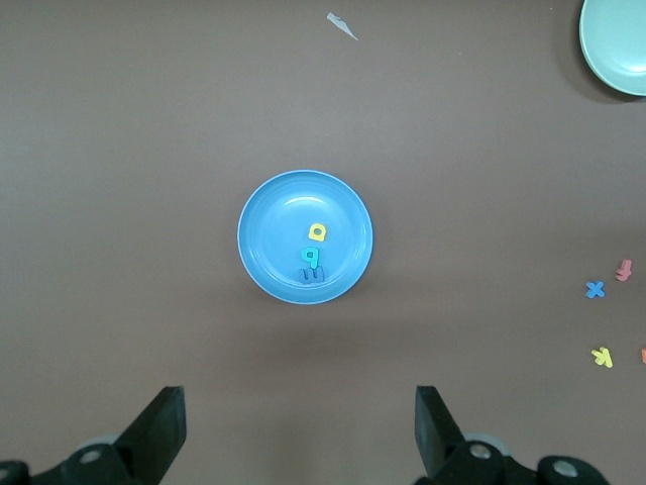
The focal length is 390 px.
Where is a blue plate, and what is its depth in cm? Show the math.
Position in the image: (304, 226)
Endpoints: (237, 236), (371, 236)
Span in pixels = 371 - 237 = 134 px
Actual span: about 19.5 cm
Depth = focal length * actual span / span in pixels = 390 * 19.5 / 134 = 56.8 cm
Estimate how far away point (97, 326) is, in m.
0.617
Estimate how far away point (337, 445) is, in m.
0.639
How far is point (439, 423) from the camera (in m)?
0.121
